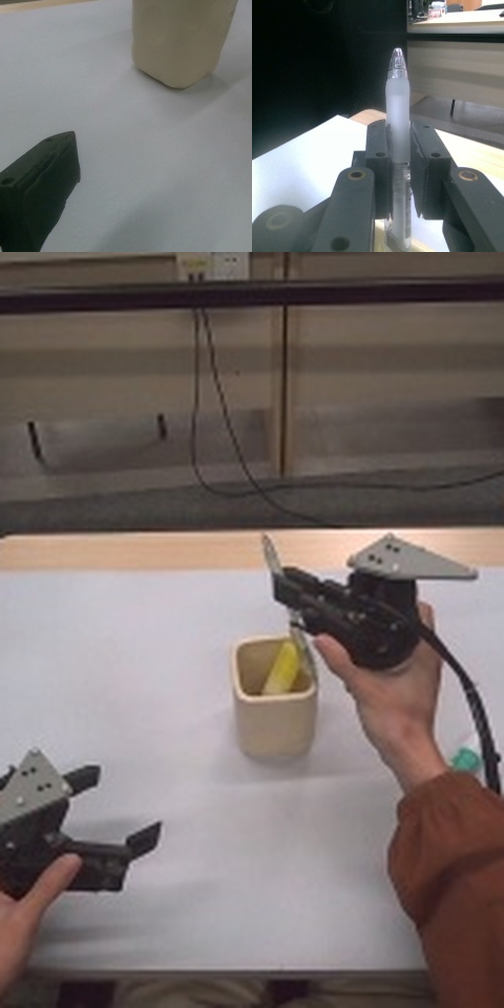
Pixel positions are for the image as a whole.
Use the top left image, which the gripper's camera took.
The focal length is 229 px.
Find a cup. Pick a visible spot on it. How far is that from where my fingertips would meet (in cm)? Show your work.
Where the fingertips would meet: at (178, 141), depth: about 11.4 cm
Cup: at (179, 36), depth: about 19.6 cm
Forward = object depth - fingertip depth = 19.6 - 11.4 = 8.2 cm
Right of the fingertips: about 0.9 cm
Down from the fingertips: about -8.5 cm
Distance = sqrt(forward^2 + right^2 + down^2) = sqrt(8.2^2 + 0.9^2 + (-8.5)^2) = 11.8 cm
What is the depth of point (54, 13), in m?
0.35
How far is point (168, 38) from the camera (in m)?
0.20
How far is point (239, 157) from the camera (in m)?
0.19
